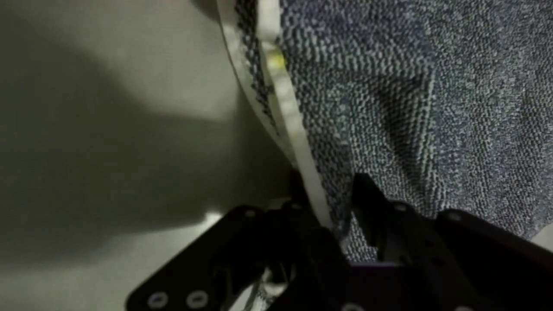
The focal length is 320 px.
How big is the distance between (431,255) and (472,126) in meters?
0.16

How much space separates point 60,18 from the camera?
0.11 metres

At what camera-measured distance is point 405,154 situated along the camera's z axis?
172mm

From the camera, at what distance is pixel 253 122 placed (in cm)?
15.4

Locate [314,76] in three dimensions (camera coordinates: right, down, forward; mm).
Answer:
(16, -34, 132)

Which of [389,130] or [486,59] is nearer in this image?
[389,130]

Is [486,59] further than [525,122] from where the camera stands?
No

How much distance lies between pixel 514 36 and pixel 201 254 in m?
0.25

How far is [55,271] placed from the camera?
12.3cm

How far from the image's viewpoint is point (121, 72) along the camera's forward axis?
4.78 inches

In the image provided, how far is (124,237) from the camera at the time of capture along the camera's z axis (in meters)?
0.13

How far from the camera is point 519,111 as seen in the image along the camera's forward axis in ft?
0.80

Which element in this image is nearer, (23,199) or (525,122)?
(23,199)

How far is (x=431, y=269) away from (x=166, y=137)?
10.8 centimetres

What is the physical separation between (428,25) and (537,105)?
0.14 metres

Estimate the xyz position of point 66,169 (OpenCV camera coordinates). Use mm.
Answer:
(-79, 5, 119)

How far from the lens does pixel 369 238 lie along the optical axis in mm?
152

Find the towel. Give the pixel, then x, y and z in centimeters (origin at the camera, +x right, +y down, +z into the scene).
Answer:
(475, 108), at (13.3, -3.3, 21.3)
